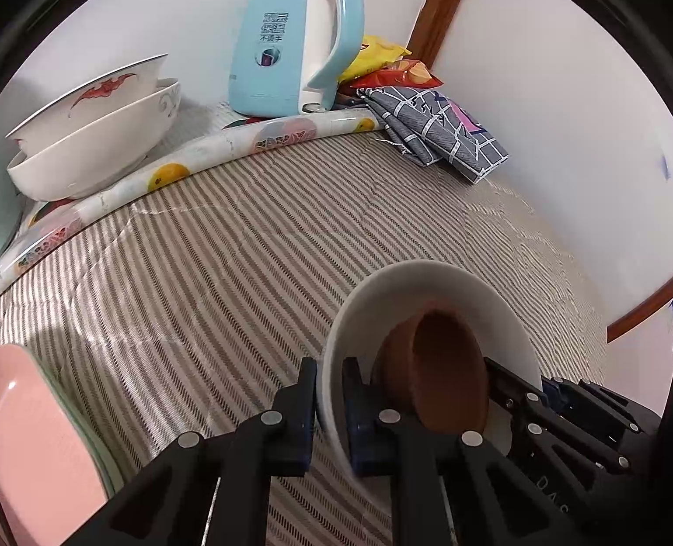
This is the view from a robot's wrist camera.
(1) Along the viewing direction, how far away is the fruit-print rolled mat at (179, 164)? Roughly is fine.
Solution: 19 cm.
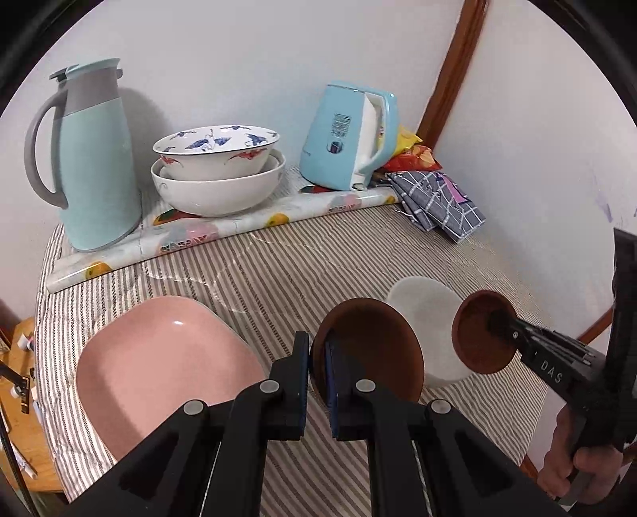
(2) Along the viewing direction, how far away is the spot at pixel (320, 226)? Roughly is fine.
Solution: 37 cm.
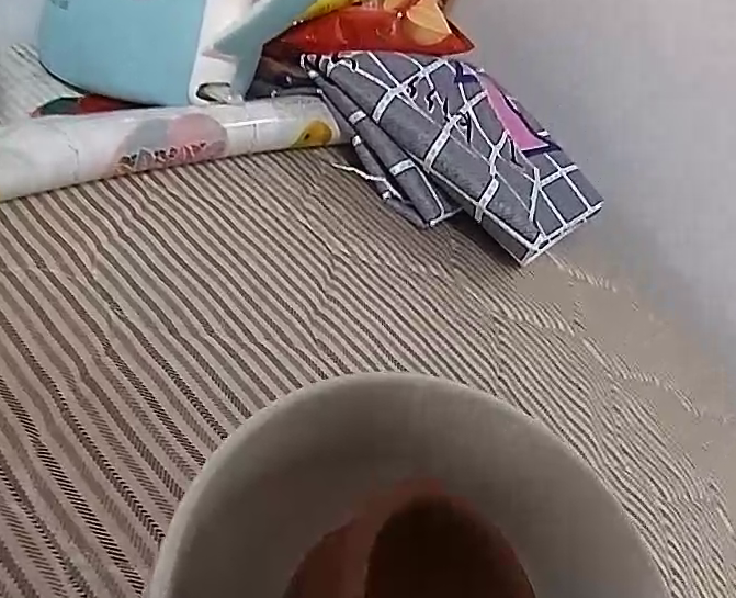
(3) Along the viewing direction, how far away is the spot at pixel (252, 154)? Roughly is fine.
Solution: 42 cm.
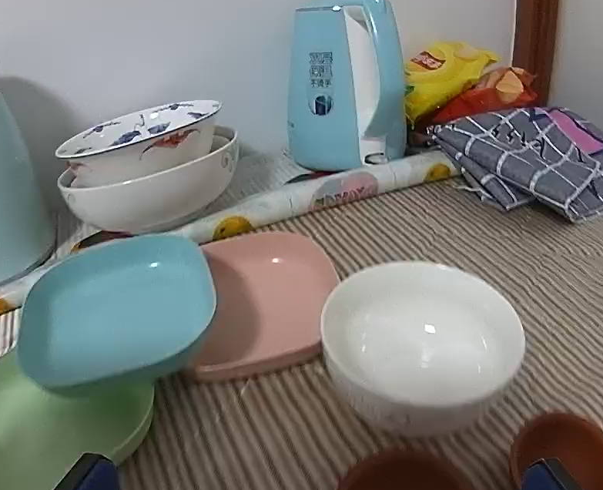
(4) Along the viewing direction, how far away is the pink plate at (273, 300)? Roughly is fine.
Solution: 38 cm.
